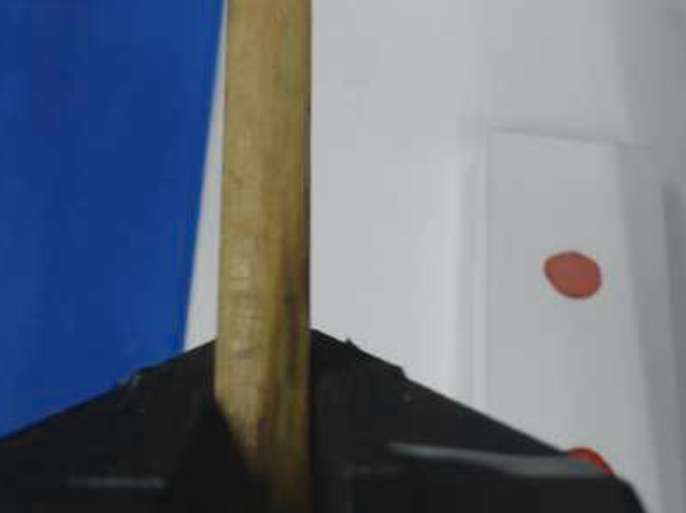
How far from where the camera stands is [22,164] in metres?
0.350

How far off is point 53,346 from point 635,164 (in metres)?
0.181

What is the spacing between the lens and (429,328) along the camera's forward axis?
0.349m

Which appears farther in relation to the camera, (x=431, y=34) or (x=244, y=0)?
(x=431, y=34)

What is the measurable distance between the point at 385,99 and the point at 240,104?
0.859ft

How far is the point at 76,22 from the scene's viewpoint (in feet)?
1.233

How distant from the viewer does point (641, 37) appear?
40.2 centimetres

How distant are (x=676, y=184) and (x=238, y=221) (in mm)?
285

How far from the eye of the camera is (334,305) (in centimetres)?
35.1

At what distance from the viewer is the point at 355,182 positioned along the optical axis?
1.216ft

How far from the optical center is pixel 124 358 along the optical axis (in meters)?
0.326

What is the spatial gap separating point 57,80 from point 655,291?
0.642 ft

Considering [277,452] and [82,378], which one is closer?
[277,452]

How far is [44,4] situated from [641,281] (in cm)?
21.0

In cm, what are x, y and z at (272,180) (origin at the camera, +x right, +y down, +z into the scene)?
(-0.8, -0.8, 12.4)

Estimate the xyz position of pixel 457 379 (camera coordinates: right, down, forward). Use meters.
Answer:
(0.034, 0.036, 0.339)

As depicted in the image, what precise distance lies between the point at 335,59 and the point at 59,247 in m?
0.117

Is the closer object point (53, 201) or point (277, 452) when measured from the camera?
point (277, 452)

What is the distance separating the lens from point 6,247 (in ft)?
1.106

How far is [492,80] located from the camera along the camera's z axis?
390 mm

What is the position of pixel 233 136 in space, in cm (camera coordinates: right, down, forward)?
(-1.2, -1.3, 12.6)
